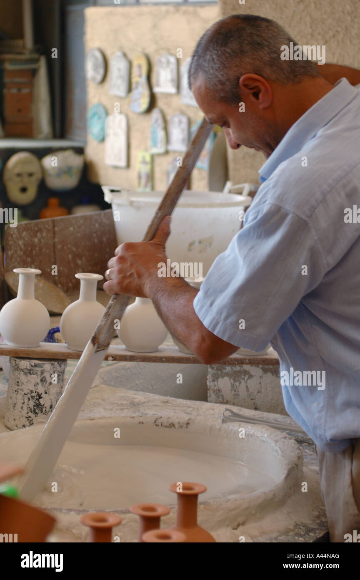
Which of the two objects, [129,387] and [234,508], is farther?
[129,387]

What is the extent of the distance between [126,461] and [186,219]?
282 centimetres

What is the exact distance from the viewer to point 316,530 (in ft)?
6.60

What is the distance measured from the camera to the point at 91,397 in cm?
312

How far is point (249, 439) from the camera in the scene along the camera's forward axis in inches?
100

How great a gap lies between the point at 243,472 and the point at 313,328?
1099 millimetres

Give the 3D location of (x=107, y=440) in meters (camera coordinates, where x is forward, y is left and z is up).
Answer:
(2.60, 0.29, -0.60)

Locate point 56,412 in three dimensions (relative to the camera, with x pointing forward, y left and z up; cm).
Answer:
(196, 37, -37)

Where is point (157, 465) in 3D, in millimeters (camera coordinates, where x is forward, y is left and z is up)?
(2449, 84, -659)

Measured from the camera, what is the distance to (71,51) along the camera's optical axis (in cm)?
873

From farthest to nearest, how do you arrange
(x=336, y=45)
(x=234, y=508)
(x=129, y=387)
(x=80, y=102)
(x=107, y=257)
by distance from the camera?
1. (x=80, y=102)
2. (x=107, y=257)
3. (x=336, y=45)
4. (x=129, y=387)
5. (x=234, y=508)

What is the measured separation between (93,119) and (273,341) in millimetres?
7188

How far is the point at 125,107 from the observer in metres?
7.76

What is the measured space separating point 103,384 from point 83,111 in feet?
19.3

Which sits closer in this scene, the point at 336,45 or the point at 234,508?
the point at 234,508

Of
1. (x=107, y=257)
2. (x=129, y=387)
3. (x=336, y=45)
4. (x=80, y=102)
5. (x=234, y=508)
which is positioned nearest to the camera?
(x=234, y=508)

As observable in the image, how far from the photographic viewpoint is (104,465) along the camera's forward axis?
7.96ft

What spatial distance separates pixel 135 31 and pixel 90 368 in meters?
6.28

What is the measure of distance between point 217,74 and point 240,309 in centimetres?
58

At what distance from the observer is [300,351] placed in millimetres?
1559

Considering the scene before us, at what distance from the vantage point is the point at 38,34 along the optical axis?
904cm

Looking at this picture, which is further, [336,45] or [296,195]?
[336,45]

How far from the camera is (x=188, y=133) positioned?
6855mm
